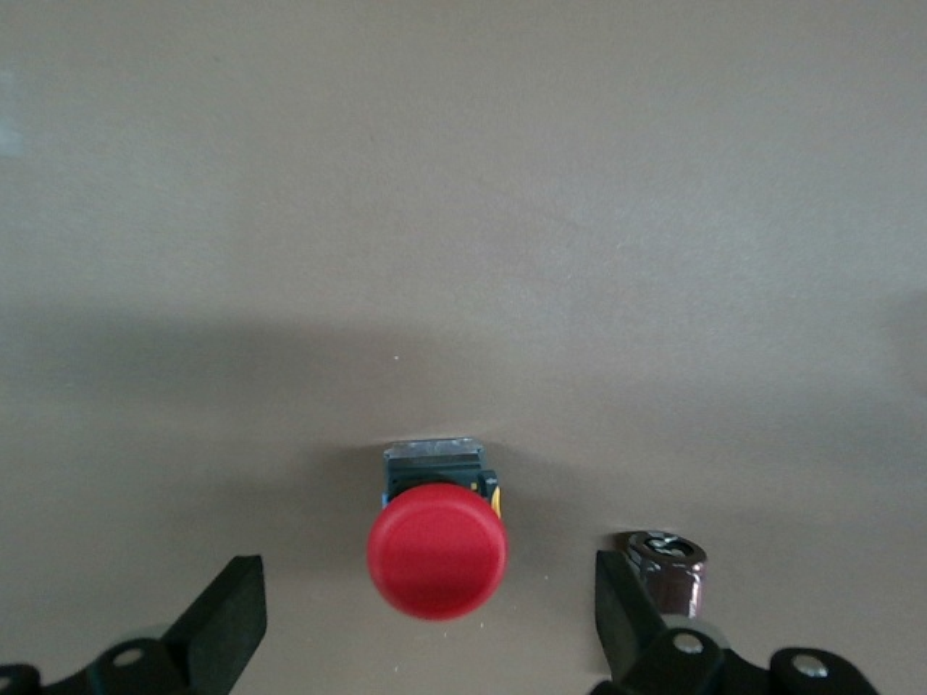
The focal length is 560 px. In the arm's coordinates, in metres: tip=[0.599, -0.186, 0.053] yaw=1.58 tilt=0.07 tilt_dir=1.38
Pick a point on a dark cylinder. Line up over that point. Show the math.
Dark cylinder: at (665, 566)
Going straight down, the gripper lands at: (432, 565)
Offset right in the picture ≈ 0.087 m
Offset up in the picture ≈ -0.024 m
Picture right, in the arm's axes = (cos(yaw), sin(yaw)) = (cos(1.58), sin(1.58)) = (-0.009, 1.000)
Picture up, in the arm's axes = (-sin(yaw), cos(yaw)) = (-1.000, -0.009)
Move = offset right × picture right + offset up × picture up = 0.087 × (-0.009, 1.000) + (-0.024) × (-1.000, -0.009) = (0.023, 0.087) m
Target = tip + move = (0.599, -0.186) + (0.023, 0.087) = (0.622, -0.099) m
Length of the move = √(0.023² + 0.087²) = 0.090 m
Lined up to begin with (within 0.02 m)? 0.090 ≥ 0.02, so no
